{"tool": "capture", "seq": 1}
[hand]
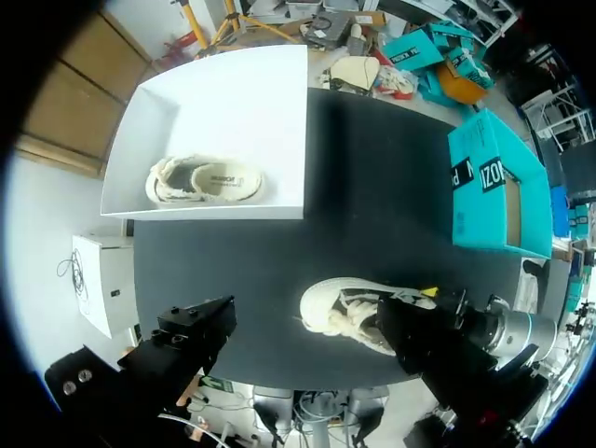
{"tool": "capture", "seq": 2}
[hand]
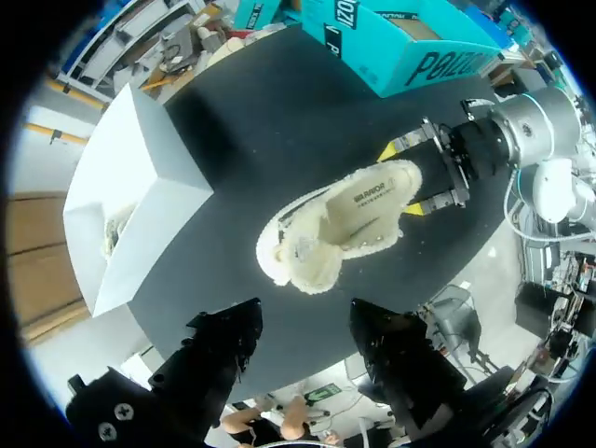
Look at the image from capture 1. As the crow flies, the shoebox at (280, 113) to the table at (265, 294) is 364 millimeters.
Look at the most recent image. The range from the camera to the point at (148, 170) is 159 millimeters.
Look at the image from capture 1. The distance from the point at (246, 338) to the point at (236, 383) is 1213 millimeters.
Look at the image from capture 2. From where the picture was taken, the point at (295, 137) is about 293 millimeters away.
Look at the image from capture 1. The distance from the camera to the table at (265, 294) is 347 millimeters.
